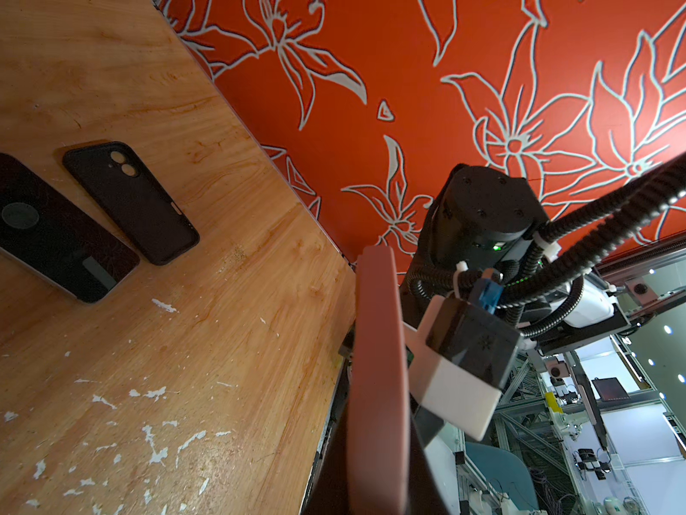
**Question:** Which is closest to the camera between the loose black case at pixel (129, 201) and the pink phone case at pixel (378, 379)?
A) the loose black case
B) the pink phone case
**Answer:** B) the pink phone case

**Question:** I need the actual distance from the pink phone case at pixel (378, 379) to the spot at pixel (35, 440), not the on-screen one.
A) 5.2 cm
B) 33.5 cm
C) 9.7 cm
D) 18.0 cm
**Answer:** B) 33.5 cm

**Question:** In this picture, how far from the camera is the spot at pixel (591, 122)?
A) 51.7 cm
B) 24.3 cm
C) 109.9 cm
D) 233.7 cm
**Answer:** A) 51.7 cm

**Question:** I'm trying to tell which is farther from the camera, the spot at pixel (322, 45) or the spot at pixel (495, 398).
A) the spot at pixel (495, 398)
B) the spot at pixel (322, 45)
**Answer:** B) the spot at pixel (322, 45)

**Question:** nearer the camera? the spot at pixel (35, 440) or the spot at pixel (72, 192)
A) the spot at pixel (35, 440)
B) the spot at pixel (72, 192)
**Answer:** A) the spot at pixel (35, 440)

